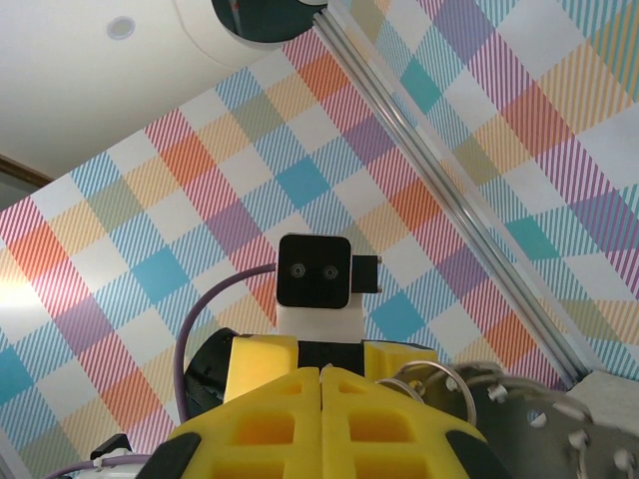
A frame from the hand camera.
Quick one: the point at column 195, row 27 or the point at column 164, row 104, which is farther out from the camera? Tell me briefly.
The point at column 164, row 104 is more distant.
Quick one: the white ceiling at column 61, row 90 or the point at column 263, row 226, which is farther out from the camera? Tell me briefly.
The white ceiling at column 61, row 90 is more distant.
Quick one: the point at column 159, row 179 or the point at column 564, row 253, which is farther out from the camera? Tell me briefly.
The point at column 159, row 179 is more distant.
